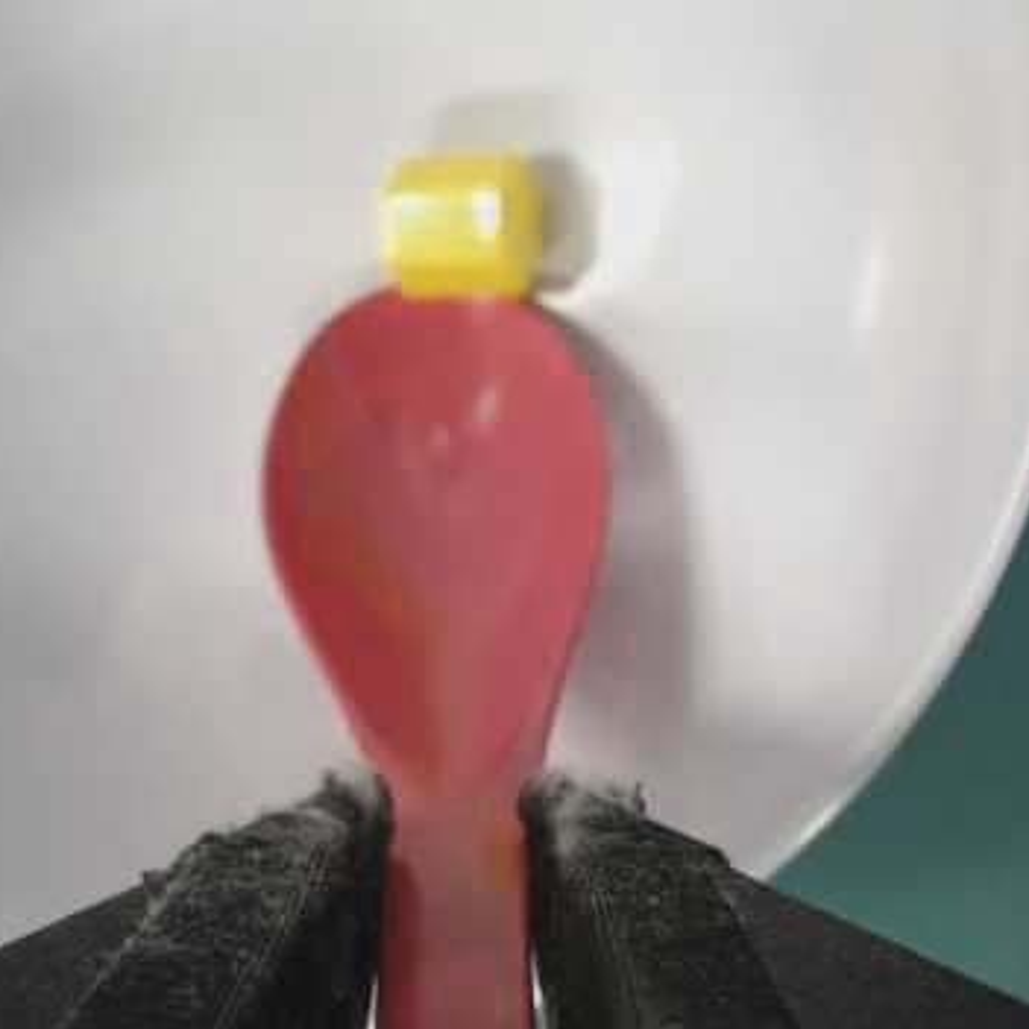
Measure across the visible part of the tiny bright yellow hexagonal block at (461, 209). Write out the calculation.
Actual size ≈ 1.6 cm
Endpoints: (461, 153), (461, 300)
Apparent size = 300 − 153 = 147 px
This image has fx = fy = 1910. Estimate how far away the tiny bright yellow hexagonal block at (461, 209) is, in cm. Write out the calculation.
Distance from the camera = focal length × actual size / apparent size = 1910 × 1.6 / 147 = 20.8 cm
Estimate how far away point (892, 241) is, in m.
0.185
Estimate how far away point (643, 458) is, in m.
0.205
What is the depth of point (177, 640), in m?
0.223
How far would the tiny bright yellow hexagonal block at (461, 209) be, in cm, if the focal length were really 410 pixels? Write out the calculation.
Distance from the camera = focal length × actual size / apparent size = 410 × 1.6 / 147 = 4.5 cm
